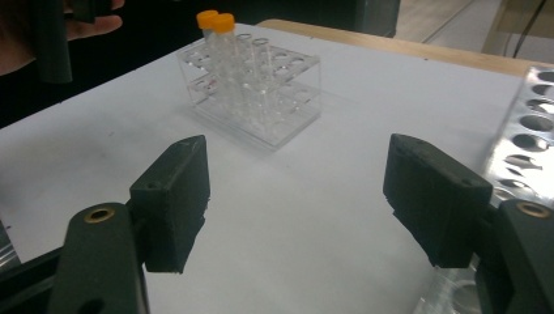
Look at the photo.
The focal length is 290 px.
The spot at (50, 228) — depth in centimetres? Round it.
25 centimeters or so.
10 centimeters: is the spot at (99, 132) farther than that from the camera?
yes
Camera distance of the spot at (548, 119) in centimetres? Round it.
Around 18 centimeters.
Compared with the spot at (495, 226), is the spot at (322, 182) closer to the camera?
no
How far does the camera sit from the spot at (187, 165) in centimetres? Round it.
Approximately 8 centimeters.
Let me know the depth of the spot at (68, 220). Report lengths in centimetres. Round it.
26 centimeters from the camera.
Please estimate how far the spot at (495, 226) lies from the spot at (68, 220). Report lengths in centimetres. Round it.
Around 31 centimeters.
